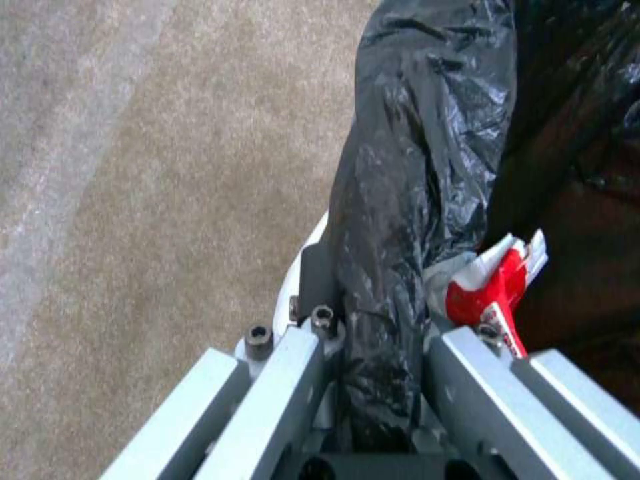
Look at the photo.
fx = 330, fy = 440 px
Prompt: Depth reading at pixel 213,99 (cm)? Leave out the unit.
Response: 45.6

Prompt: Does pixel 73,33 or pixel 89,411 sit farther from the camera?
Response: pixel 73,33

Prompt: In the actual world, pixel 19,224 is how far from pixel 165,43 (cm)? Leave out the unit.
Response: 24.7

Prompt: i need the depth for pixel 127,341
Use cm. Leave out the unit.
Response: 36.2

